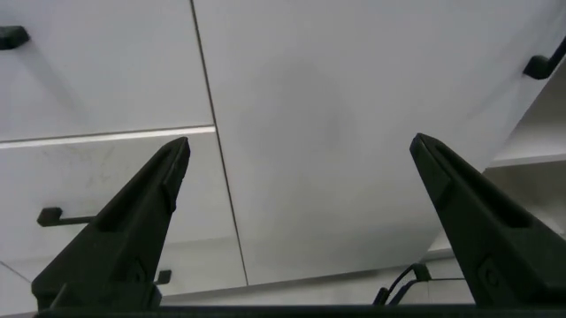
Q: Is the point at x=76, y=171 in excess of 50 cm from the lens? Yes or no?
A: No
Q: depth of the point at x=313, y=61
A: About 28.7 cm.
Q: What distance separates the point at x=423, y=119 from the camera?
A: Its depth is about 35.8 cm.
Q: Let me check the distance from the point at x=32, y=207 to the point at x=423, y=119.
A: Somewhere around 50.7 cm.
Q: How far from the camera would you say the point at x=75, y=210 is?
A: The camera is 38.6 cm from the point at x=75, y=210.
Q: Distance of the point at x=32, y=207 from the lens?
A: That's 37.2 cm.
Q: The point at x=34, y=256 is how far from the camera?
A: 44.0 cm or so.
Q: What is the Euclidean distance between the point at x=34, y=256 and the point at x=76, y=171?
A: Looks like 21.1 cm.
